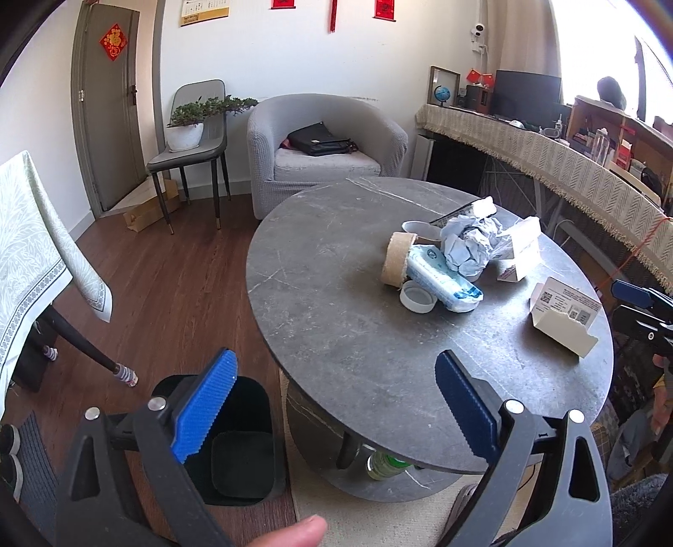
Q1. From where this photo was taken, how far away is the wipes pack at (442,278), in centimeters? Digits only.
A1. 19.1

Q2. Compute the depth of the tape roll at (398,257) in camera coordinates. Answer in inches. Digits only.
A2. 8.0

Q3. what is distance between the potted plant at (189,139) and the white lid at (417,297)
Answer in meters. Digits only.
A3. 1.387

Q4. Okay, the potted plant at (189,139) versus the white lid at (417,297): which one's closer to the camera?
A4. white lid

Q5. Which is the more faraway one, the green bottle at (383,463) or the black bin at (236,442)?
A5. black bin

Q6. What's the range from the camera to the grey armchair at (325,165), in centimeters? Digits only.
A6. 102.7

